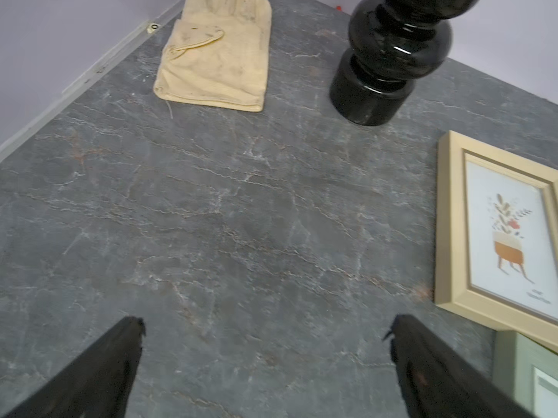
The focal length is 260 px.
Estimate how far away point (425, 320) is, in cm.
22.9
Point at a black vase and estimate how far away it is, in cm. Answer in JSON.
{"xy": [397, 49], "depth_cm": 24.1}
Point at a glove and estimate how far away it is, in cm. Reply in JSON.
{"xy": [220, 49], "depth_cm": 34.3}
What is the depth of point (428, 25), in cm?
23.2
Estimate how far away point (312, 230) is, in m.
0.252
